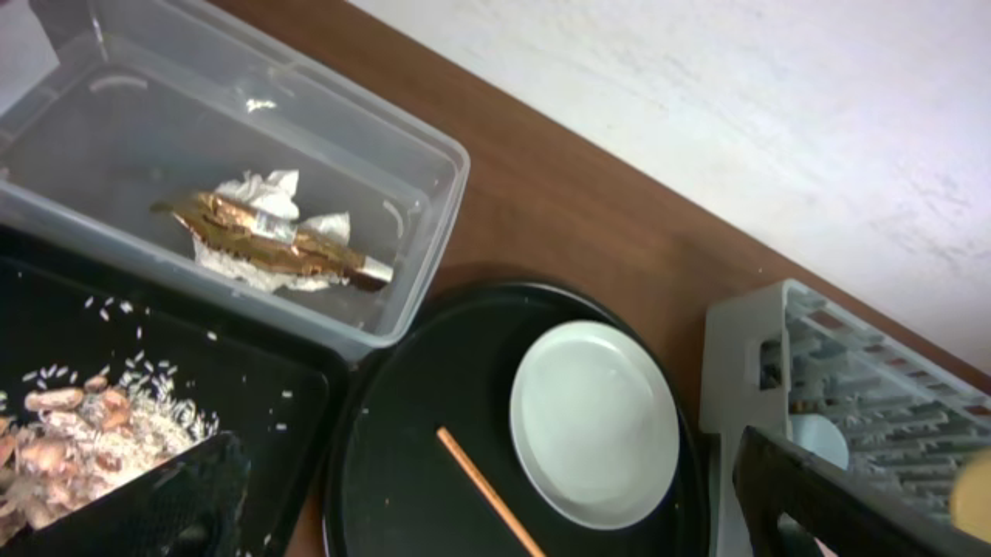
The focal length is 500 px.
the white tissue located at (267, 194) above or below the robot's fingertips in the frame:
above
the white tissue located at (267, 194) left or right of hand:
left
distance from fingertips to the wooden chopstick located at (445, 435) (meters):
0.348
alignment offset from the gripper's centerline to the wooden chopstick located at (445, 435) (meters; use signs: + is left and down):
(0.045, 0.234)
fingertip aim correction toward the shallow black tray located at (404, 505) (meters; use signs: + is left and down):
(0.073, 0.261)
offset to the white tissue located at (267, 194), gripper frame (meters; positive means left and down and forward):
(0.176, 0.037, 0.300)
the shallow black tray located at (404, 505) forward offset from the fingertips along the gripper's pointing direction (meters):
0.206
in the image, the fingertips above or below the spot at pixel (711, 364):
below
